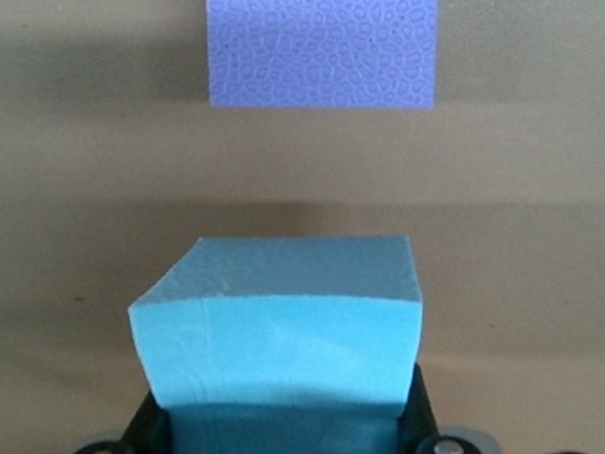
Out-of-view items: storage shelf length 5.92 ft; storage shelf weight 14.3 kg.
Question: Work out how far point column 269, row 148 is from the camera's viewpoint.
Answer: 23.7 cm

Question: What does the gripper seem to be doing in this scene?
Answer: It seems to be holding a block and moving it over a brown surface, perhaps to place it near another block.

Question: Estimate how far from the lens the blue block seen at column 277, row 405 is.
Answer: 13.5 cm

Question: Not the pixel distance, the real one: how far is point column 269, row 148 from the blue block seen at column 277, row 405?
Answer: 12.1 cm

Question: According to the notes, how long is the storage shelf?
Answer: The storage shelf is 5.92 ft long.

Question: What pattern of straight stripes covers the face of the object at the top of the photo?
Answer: It isn't striped; it has an irregular, pebble-like texture.

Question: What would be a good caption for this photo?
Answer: A gripper holds a light blue block above a brown surface, with a textured purple block ahead.

